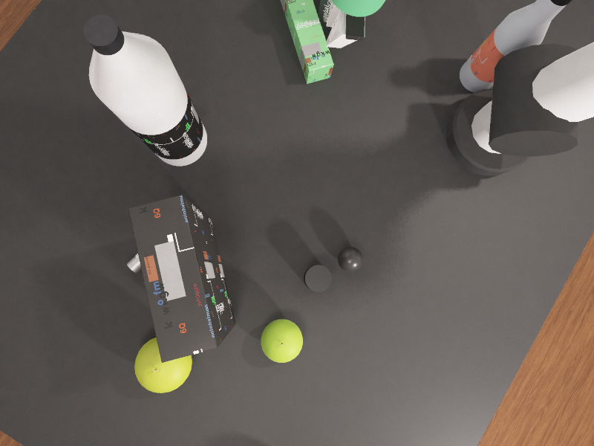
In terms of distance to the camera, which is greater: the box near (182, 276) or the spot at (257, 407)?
the spot at (257, 407)

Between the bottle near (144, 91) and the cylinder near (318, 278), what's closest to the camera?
the bottle

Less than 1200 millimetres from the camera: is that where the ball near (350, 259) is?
yes

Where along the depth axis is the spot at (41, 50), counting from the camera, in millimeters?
roughly 690 millimetres

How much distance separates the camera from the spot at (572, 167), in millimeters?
roughly 711 millimetres

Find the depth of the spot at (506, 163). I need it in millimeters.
roughly 670 millimetres

